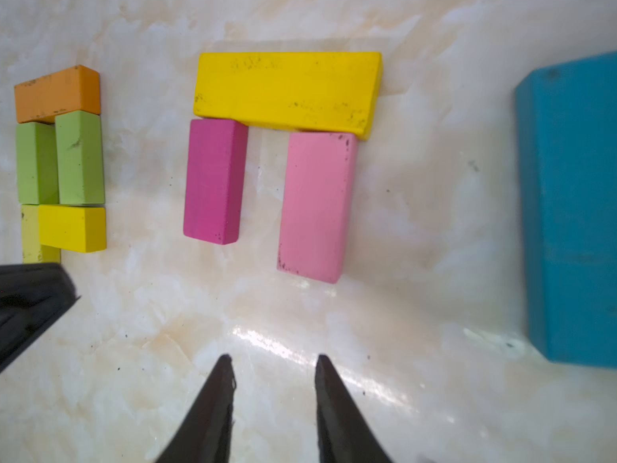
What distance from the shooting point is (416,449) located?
12.9 centimetres

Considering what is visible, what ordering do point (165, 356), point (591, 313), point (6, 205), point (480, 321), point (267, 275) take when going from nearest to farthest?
1. point (591, 313)
2. point (480, 321)
3. point (267, 275)
4. point (165, 356)
5. point (6, 205)

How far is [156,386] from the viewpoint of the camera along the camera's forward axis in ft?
0.584

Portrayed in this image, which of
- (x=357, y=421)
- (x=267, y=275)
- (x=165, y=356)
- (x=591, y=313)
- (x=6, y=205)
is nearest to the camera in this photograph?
(x=357, y=421)

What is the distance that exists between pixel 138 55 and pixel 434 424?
0.837ft

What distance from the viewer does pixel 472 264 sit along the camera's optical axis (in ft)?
0.385

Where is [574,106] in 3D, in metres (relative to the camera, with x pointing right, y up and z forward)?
(0.082, 0.036, 0.092)

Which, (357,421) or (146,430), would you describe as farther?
(146,430)

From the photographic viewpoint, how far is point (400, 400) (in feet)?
0.425

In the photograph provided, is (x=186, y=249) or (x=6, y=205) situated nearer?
(x=186, y=249)

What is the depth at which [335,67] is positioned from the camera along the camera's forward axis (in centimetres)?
11.2

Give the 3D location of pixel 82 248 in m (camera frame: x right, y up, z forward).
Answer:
(-0.160, -0.011, 0.171)

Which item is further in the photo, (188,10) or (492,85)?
(188,10)

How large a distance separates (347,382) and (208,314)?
0.087 m

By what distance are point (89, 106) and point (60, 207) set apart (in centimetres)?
7.2

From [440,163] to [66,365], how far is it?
1.029 feet

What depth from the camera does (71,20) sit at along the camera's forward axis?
18.0 cm

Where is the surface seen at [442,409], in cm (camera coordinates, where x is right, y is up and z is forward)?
(5.7, -7.2, 12.5)

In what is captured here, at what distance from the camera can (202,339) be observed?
0.163 m

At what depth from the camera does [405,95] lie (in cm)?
11.9

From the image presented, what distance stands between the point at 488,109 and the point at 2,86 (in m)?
0.382

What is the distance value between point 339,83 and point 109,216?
0.591ft

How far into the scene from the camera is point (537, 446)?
4.56 inches
